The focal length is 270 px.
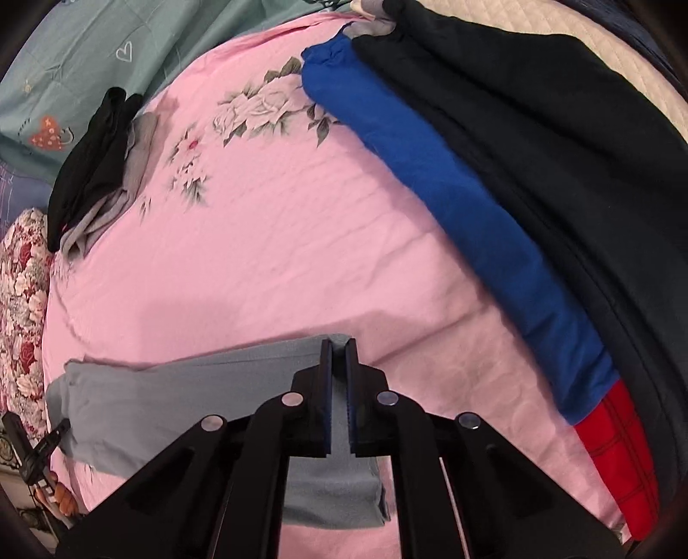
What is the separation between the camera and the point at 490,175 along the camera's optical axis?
156 millimetres

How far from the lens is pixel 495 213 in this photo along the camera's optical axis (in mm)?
142

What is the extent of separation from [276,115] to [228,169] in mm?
81

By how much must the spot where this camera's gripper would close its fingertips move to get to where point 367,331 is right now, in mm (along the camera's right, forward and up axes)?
(15, 24, 6)

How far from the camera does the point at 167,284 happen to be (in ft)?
0.71

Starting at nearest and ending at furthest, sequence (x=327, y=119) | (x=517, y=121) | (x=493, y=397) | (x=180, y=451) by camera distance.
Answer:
(x=180, y=451)
(x=493, y=397)
(x=517, y=121)
(x=327, y=119)

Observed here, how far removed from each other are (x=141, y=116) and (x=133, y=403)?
1.473 ft

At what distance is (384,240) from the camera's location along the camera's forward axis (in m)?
0.17

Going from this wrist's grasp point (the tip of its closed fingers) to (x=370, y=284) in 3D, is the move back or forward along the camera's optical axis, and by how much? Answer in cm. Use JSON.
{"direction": "forward", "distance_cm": 3.4}

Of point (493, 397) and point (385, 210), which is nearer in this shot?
point (493, 397)

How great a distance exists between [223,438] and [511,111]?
269 mm

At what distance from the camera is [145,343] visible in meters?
0.20

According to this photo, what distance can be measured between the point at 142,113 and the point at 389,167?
0.52 meters

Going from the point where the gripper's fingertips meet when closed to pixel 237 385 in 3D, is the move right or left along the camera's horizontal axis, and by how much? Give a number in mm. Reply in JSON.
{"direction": "left", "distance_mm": 69}

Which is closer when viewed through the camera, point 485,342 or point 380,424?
point 380,424

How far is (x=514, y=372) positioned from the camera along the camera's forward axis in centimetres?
11.9

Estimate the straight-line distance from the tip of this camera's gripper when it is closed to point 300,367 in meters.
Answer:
0.03

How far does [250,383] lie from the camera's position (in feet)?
0.50

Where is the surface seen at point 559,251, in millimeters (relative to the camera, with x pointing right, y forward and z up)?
(129, 116, 17)

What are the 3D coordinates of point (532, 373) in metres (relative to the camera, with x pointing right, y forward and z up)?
(0.109, 0.115, -0.053)

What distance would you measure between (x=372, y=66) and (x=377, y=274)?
0.736 feet

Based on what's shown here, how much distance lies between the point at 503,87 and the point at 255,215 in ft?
0.78

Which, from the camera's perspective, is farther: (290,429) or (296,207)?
(296,207)

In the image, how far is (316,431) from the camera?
2.57 inches

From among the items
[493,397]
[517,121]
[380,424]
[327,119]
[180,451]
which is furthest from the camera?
[327,119]

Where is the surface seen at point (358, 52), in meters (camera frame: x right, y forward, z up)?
(0.020, 0.210, 0.250)

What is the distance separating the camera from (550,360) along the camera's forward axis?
0.357 feet
